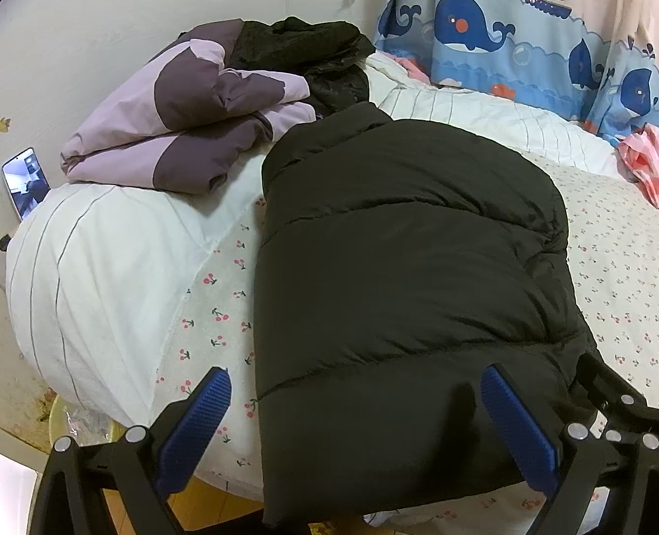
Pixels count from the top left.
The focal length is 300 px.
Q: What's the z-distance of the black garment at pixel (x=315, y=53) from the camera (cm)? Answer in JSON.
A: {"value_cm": 59.5}
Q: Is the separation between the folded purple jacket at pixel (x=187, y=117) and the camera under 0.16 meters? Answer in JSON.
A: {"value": false}
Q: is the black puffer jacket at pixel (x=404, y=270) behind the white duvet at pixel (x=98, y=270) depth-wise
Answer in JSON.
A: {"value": false}
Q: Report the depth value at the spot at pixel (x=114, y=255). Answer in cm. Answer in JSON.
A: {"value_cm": 25.2}
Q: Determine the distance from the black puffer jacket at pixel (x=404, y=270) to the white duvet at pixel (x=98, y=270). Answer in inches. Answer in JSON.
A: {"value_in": 11.0}
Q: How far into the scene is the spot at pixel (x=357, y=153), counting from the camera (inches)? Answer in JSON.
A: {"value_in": 9.3}
